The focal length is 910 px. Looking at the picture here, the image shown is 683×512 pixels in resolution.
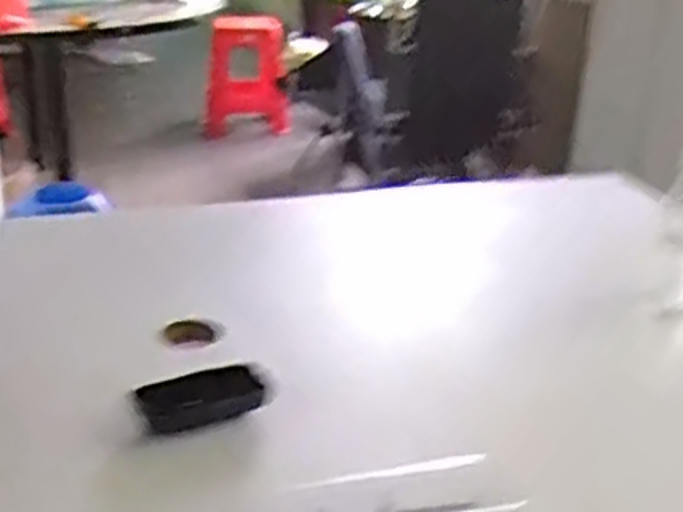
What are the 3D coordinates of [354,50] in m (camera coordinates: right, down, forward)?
(0.035, -0.564, 2.486)

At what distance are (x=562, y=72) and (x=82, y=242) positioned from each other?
1.629 metres

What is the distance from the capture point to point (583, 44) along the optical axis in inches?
93.81

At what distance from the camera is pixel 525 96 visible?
236.5cm

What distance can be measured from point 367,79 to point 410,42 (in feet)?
0.676

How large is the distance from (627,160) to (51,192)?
144.7 centimetres

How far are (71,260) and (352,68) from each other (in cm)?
162.2

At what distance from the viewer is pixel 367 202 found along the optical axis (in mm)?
1223

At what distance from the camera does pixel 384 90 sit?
2.553 meters

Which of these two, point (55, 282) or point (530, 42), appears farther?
point (530, 42)

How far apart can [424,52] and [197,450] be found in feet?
6.224

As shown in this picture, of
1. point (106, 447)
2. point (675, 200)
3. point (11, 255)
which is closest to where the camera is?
point (106, 447)

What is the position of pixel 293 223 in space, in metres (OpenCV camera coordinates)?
(-0.064, -0.044, 1.209)

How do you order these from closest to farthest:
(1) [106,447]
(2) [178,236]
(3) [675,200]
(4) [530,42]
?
(1) [106,447]
(3) [675,200]
(2) [178,236]
(4) [530,42]

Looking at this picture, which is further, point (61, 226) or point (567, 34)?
point (567, 34)

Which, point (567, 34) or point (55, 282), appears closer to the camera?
point (55, 282)

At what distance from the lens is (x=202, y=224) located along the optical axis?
46.64 inches

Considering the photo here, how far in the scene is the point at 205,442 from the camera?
2.307 ft

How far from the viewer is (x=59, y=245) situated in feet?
3.487

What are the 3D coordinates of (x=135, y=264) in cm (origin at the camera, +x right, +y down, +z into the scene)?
(-26.0, 1.1, 113.7)

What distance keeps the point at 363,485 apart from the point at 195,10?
221.5 cm

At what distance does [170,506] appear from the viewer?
61.6 cm

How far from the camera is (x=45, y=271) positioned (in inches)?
41.47
